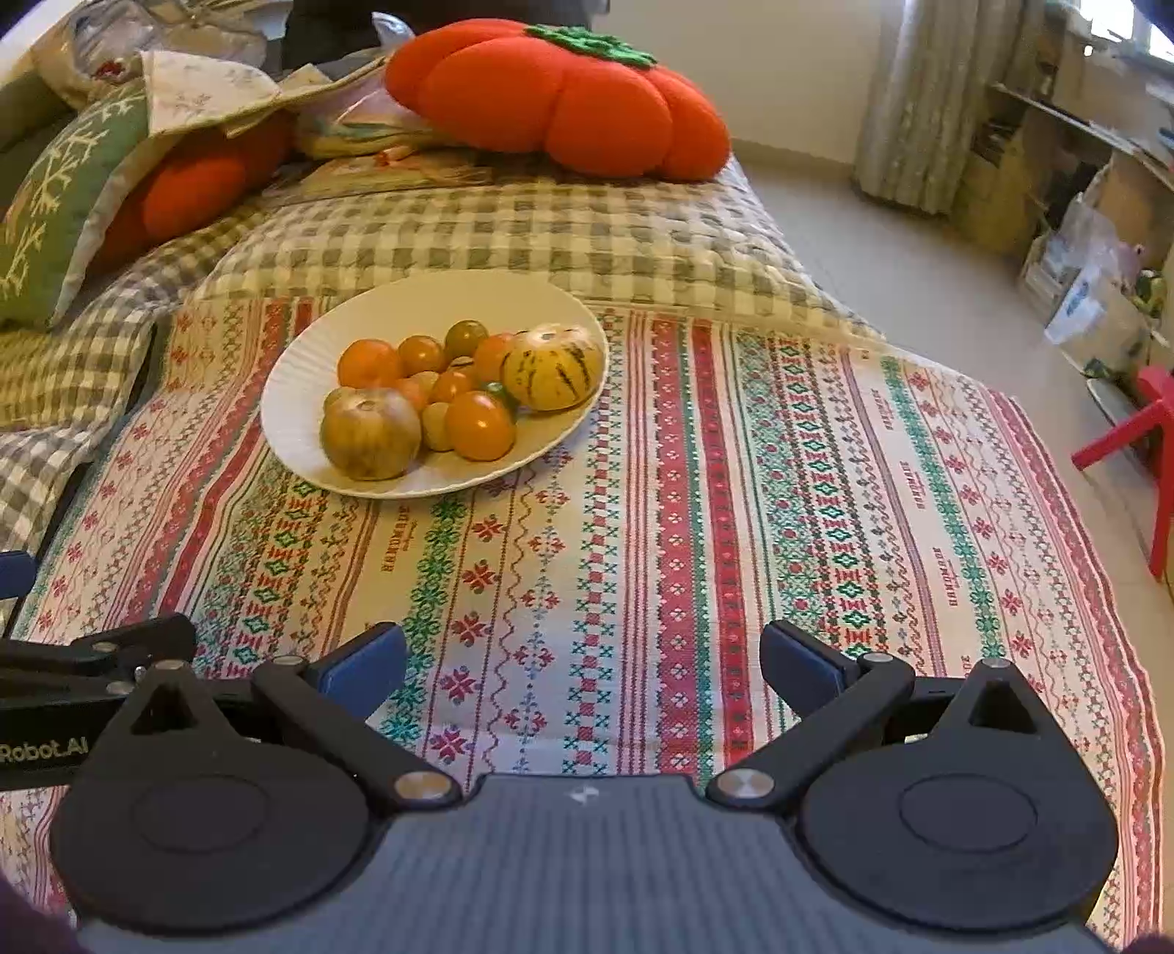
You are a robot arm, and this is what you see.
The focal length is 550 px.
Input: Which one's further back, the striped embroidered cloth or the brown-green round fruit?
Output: striped embroidered cloth
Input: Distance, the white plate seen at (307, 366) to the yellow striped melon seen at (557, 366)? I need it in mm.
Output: 177
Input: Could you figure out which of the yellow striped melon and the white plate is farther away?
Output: white plate
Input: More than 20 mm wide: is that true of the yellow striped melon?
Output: yes
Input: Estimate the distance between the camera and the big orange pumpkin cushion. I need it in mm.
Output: 373
